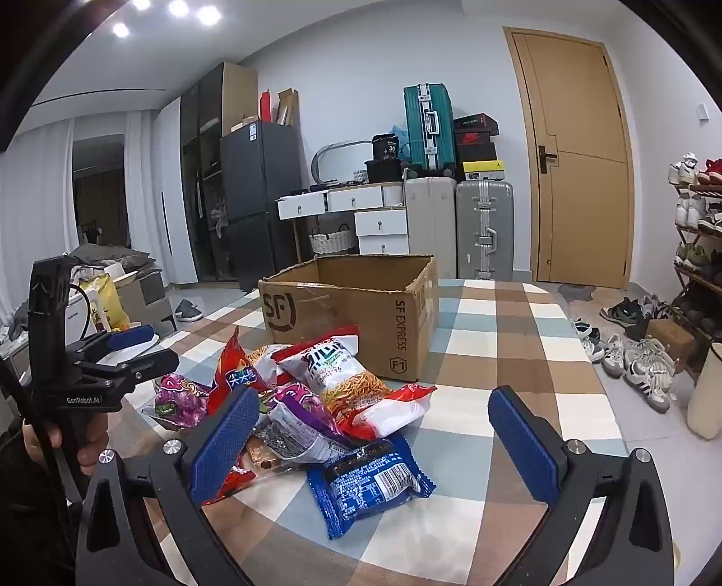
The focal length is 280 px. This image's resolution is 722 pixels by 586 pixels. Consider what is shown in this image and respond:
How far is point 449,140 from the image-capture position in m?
1.852

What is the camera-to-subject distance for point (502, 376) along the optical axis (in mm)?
332

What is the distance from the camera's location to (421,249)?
220.7 cm

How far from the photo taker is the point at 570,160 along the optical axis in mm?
2144

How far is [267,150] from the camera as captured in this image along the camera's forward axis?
2417 mm

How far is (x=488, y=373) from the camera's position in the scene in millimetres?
343

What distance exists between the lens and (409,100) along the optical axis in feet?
5.804

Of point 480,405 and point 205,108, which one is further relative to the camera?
point 205,108

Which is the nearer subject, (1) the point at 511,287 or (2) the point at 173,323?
(1) the point at 511,287

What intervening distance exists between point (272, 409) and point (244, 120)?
3.404m

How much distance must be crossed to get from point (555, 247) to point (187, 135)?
502.7 centimetres

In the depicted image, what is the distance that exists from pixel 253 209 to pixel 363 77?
1949mm

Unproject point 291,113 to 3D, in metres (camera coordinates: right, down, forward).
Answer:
(-0.985, -2.377, 2.577)

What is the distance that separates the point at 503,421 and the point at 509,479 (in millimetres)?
159

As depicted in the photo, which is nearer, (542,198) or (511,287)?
(511,287)

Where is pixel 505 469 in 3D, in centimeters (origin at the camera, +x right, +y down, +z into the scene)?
(11.8, 14.2, 20.1)

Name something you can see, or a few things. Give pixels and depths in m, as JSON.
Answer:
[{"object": "blue packet", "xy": [370, 478], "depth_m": 0.184}, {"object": "white-and-red noodle packet", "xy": [357, 379], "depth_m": 0.278}]

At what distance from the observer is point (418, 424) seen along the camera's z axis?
0.907 feet
